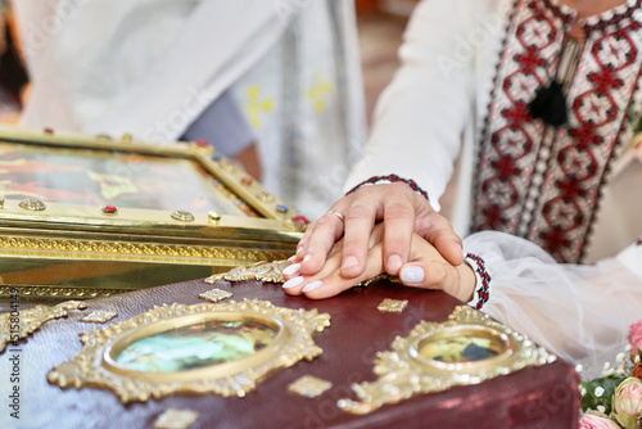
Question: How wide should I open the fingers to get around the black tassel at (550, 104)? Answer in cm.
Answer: It measures about 3.9 centimeters.

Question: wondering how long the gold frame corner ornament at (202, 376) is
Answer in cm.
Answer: Somewhere around 17.5 centimeters.

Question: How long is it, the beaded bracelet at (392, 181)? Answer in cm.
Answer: About 6.8 centimeters, I think.

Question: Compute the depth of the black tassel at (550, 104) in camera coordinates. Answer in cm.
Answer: Estimated at 118.7 centimeters.

